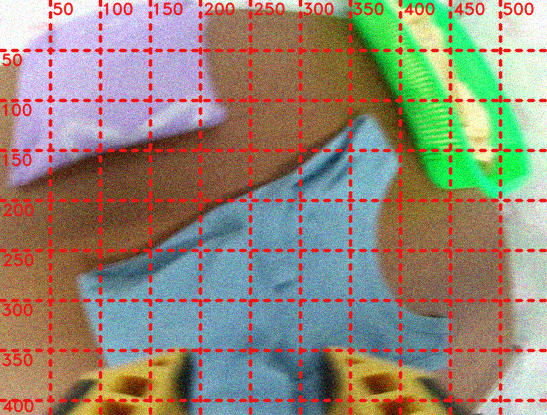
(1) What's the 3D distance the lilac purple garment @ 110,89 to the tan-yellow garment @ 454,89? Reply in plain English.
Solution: Straight-line distance, the lilac purple garment @ 110,89 to the tan-yellow garment @ 454,89: 41.9 cm.
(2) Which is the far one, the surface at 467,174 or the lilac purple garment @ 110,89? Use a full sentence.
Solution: Of the surface at 467,174 and the lilac purple garment @ 110,89, the one sitting further away is the surface at 467,174.
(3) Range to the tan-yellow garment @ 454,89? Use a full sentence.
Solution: Looking through the camera, the tan-yellow garment @ 454,89 is about 29.9 cm away.
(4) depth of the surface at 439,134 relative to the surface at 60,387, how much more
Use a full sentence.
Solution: Compared with the surface at 60,387, the surface at 439,134 is farther from the lens by 9.5 cm.
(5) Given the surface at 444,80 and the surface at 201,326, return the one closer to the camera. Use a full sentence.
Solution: Of the surface at 444,80 and the surface at 201,326, the one in front from the camera's view is the surface at 201,326.
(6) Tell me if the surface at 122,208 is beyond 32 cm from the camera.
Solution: No.
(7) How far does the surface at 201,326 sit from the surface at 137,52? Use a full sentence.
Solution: The surface at 137,52 and the surface at 201,326 sit about 24.8 cm from each other.
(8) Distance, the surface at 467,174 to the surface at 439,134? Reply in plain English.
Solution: Straight-line distance, the surface at 467,174 to the surface at 439,134: 5.5 cm.
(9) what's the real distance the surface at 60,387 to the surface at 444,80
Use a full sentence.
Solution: As the crow flies, the surface at 60,387 to the surface at 444,80 is 56.5 cm.
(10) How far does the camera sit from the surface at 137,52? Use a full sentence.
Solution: The surface at 137,52 lies at roughly 21.4 cm from the camera.
